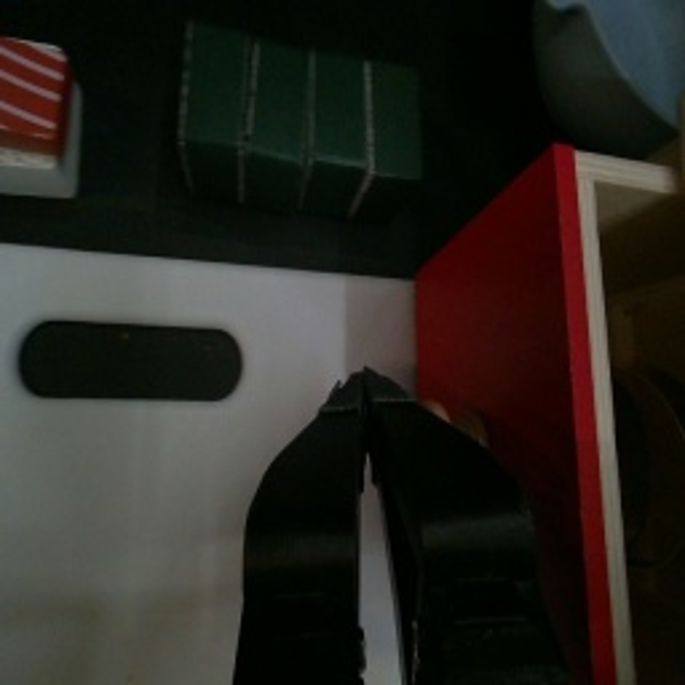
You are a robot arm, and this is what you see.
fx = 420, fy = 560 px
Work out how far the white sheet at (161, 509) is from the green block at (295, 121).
Estimated: 0.122 m.

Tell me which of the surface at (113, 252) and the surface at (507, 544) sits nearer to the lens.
The surface at (507, 544) is in front.

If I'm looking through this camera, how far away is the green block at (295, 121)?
0.160 m, roughly.

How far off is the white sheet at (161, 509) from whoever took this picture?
Its depth is about 0.158 m.

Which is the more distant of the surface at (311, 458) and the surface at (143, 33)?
The surface at (143, 33) is farther.

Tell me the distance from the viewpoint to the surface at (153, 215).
Somewhere near 0.176 m.

